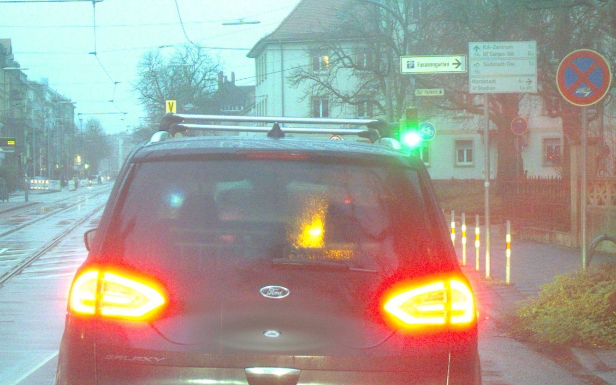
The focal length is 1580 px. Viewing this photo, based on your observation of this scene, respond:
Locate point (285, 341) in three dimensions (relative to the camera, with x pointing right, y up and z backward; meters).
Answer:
(-0.09, -0.58, -6.14)

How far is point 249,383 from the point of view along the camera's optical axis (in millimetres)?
6117

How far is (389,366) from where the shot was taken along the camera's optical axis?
616 cm

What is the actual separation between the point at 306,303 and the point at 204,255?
1.45ft

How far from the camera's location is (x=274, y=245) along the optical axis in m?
6.17

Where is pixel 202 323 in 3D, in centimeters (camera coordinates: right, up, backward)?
(-41, -51, -612)

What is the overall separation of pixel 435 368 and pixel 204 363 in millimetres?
896

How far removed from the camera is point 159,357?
6.15 meters

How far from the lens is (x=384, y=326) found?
6055mm

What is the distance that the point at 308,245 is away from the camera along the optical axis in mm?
6169

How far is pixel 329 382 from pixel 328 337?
0.59 feet

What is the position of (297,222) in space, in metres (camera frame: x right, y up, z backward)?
(-0.04, -0.12, -6.17)

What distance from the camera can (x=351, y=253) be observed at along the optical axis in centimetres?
617

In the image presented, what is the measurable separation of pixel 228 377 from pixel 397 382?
655 millimetres

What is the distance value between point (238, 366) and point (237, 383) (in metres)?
0.07

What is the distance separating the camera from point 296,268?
6143 mm

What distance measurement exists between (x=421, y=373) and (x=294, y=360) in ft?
1.64

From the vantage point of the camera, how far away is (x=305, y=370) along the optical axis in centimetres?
611
